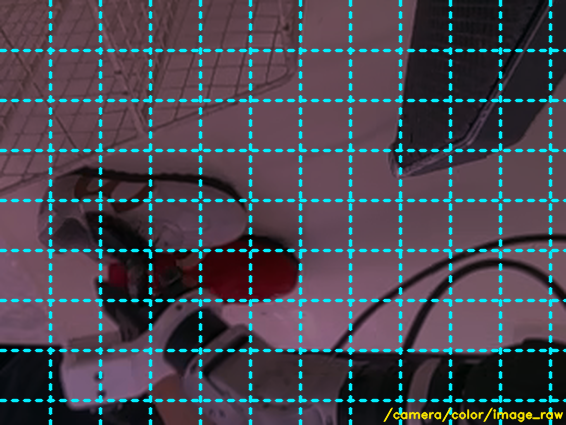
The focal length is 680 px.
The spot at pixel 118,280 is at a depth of 51.1cm.
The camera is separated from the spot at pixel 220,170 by 52.4cm.
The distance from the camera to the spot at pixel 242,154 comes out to 50.8cm.
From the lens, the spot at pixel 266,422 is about 39.6cm away.
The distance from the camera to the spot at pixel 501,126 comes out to 7.8cm.
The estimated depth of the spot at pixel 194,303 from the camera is 46.7cm.
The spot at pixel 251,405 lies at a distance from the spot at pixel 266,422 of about 1.4cm.
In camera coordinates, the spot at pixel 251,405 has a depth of 40.3cm.
